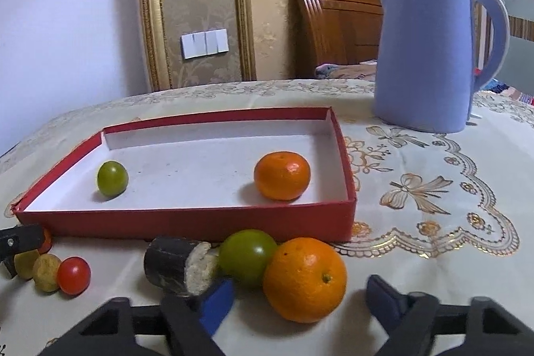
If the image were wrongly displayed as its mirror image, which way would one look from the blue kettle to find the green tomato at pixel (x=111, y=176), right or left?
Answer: right
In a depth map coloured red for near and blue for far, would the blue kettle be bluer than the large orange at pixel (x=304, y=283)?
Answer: yes
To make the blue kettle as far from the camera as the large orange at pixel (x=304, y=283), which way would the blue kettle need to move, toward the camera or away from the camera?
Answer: toward the camera
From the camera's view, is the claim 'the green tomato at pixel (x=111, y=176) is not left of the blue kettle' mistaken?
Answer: yes
